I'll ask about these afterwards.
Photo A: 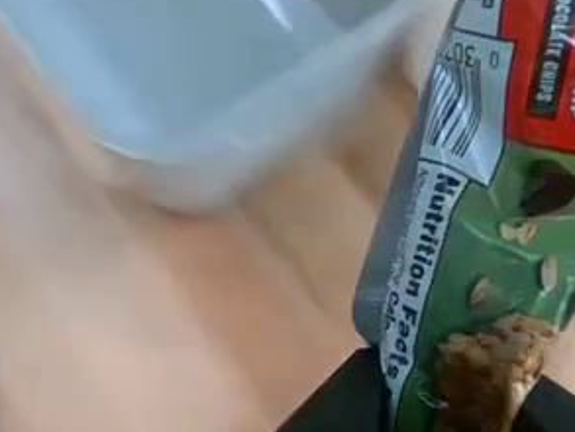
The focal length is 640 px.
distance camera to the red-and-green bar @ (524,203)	78 mm.
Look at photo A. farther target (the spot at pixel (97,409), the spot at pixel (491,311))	The spot at pixel (97,409).
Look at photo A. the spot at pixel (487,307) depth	79 mm.
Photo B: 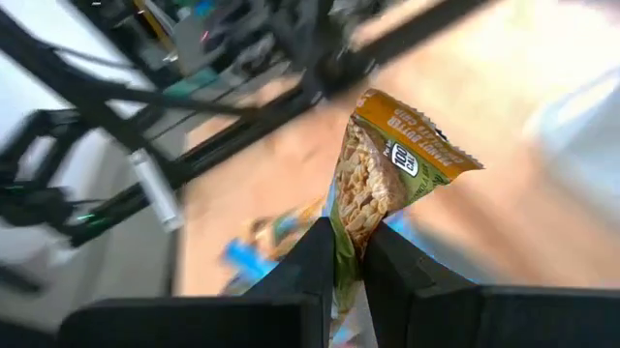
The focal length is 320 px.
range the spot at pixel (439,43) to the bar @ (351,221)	546 mm.
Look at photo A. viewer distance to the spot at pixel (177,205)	279 mm.
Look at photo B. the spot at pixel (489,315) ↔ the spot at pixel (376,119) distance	66 mm.
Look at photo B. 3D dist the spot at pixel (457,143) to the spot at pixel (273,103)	355 mm.
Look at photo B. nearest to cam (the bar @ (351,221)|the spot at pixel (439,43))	The bar @ (351,221).
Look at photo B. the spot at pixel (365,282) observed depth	90 mm.
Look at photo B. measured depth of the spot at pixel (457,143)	390 mm.
